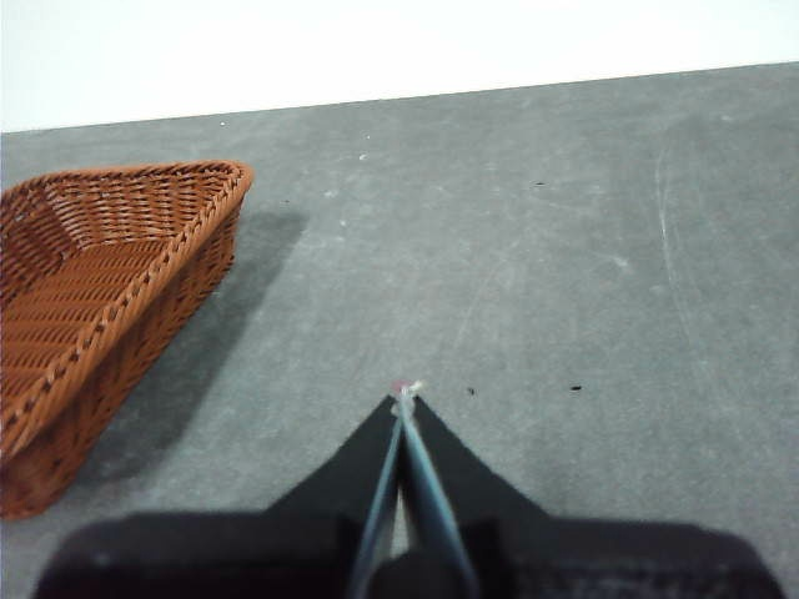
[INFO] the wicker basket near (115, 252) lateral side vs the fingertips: Left
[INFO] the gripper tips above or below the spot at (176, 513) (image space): Above
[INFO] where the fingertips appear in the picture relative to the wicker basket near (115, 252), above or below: Below
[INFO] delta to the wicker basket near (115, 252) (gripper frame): Left by 22.7 cm, then down by 5.4 cm, then forward by 30.7 cm
